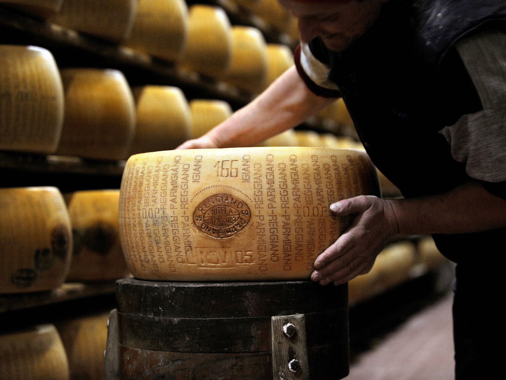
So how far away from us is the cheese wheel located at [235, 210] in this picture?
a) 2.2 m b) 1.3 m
b
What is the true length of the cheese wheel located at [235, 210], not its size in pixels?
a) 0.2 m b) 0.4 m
b
